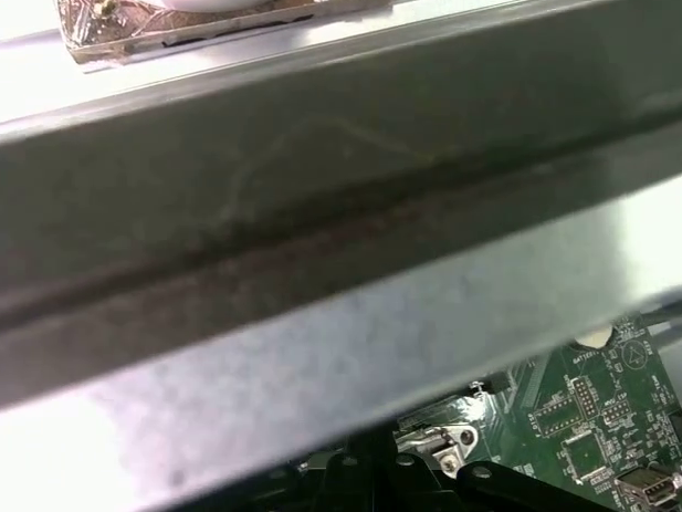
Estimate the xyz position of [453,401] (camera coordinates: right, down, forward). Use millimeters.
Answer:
(45, 58, 173)

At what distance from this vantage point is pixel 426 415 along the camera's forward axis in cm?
16.7

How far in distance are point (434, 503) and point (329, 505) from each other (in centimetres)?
3.3

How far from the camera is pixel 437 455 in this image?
0.537ft

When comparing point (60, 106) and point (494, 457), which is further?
point (60, 106)

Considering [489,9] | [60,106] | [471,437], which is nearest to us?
[471,437]

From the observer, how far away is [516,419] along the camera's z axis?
17.6 centimetres

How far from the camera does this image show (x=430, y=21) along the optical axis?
0.755ft

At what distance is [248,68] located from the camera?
21.5cm

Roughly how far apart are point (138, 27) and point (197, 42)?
0.026 meters

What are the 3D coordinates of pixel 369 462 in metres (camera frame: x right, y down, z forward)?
(0.009, 0.062, 0.129)

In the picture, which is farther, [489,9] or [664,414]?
[489,9]

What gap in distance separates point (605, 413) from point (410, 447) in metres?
0.087

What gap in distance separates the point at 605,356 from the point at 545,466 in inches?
2.12

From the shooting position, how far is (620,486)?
0.176 meters

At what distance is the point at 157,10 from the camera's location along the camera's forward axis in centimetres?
20.4

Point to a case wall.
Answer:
(322, 213)

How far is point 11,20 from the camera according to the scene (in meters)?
0.201
